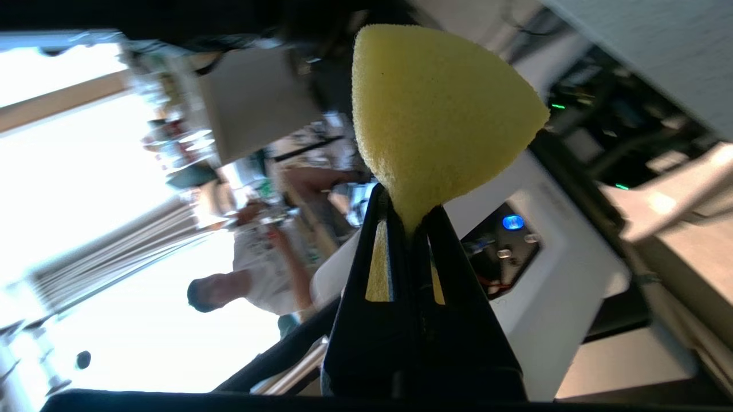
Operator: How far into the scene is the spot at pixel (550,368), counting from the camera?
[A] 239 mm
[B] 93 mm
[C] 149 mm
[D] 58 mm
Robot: A
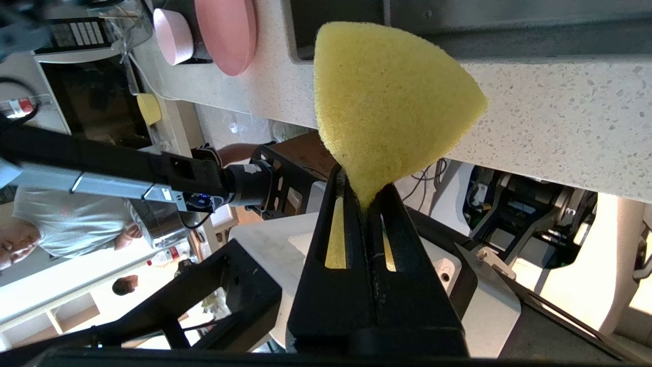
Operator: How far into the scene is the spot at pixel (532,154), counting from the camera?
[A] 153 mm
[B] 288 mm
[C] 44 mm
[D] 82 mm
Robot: B
